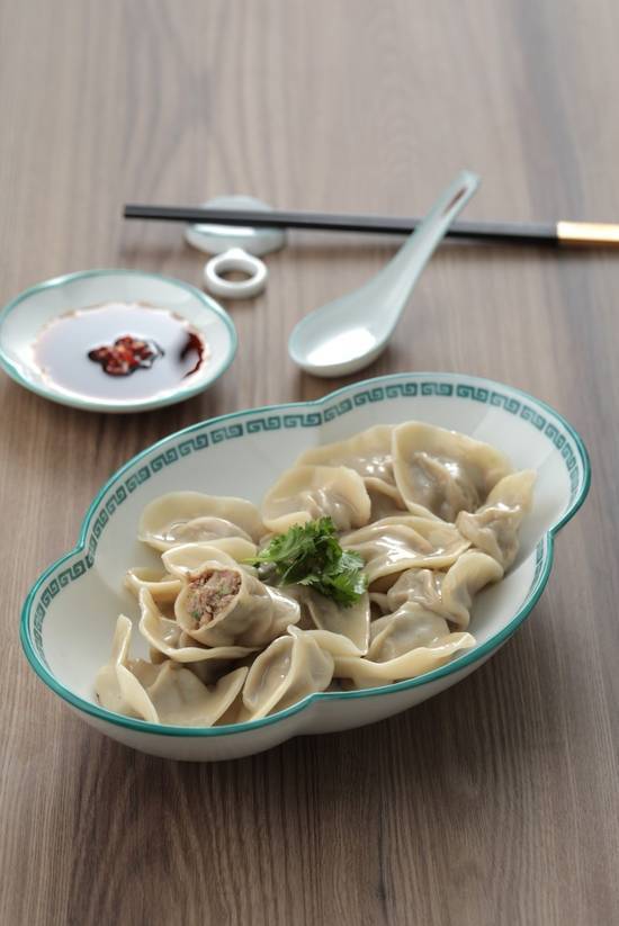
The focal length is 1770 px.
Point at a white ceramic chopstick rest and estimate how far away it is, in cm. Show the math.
Position in the image: (235, 249)
Endpoints: (231, 196), (239, 298)
Apparent size = sqrt((239 - 231)^2 + (298 - 196)^2) = 102 px
True size: about 5.5 cm
Distance from the camera = focal length * true size / apparent size = 1770 * 5.5 / 102 = 95.4 cm
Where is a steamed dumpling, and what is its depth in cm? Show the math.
Position in the image: (161, 688)
Endpoints: (98, 672), (229, 706)
Apparent size = sqrt((229 - 98)^2 + (706 - 672)^2) = 135 px
True size: about 4.9 cm
Distance from the camera = focal length * true size / apparent size = 1770 * 4.9 / 135 = 64.2 cm
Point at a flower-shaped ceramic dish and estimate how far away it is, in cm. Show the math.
Position in the image: (247, 473)
Endpoints: (26, 644), (575, 437)
Apparent size = sqrt((575 - 26)^2 + (644 - 437)^2) = 587 px
True size: about 23.4 cm
Distance from the camera = focal length * true size / apparent size = 1770 * 23.4 / 587 = 70.6 cm
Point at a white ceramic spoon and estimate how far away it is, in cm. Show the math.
Position in the image: (376, 299)
Endpoints: (308, 371), (477, 178)
Apparent size = sqrt((477 - 308)^2 + (371 - 178)^2) = 257 px
True size: about 12.8 cm
Distance from the camera = focal length * true size / apparent size = 1770 * 12.8 / 257 = 88.2 cm
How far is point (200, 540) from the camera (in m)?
0.703
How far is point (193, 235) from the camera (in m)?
0.947
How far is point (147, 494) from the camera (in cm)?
72.5
